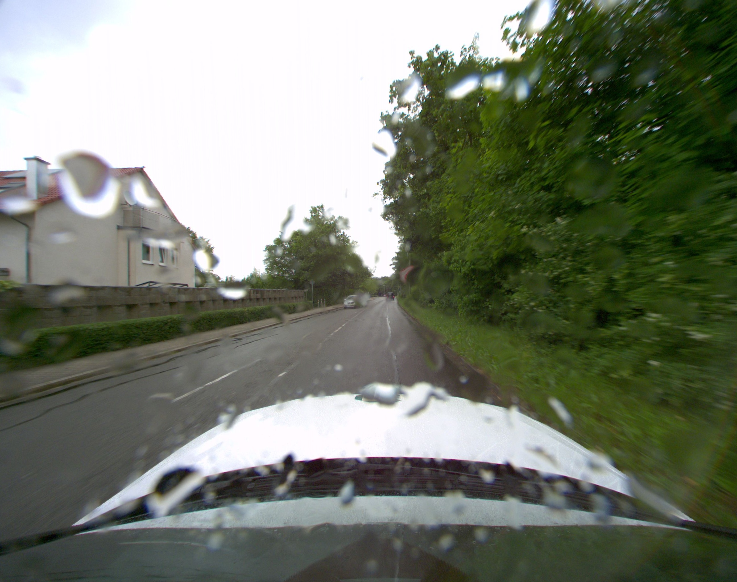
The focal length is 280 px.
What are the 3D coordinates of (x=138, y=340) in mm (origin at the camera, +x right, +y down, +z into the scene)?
(-7893, 1680, 9260)

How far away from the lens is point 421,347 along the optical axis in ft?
24.2

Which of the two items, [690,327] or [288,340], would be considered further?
[288,340]

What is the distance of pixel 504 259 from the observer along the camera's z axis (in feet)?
22.5

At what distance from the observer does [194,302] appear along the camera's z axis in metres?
13.3

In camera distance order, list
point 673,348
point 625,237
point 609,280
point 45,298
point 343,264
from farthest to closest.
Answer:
point 343,264, point 45,298, point 609,280, point 625,237, point 673,348

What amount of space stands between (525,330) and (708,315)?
2983 millimetres

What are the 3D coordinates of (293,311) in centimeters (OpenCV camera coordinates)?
(-687, 190, 2357)

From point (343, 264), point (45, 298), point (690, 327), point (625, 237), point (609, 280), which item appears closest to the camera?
point (690, 327)

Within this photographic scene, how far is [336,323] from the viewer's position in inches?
562

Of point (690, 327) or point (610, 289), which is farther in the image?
point (610, 289)

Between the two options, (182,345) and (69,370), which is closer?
(69,370)

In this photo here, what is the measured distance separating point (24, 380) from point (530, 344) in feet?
33.5

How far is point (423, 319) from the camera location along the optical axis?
13.0m

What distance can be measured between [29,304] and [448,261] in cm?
1200

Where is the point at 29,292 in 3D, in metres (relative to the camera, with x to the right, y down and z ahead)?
(-9.15, 0.09, 7.33)

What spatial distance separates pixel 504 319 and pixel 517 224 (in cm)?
293

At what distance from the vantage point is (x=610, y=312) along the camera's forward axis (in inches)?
166

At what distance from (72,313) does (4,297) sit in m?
1.57

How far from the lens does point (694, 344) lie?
2.74 m

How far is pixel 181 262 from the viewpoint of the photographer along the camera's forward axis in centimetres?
2125

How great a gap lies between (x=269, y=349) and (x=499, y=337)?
613 centimetres

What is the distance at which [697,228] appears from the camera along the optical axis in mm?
2939
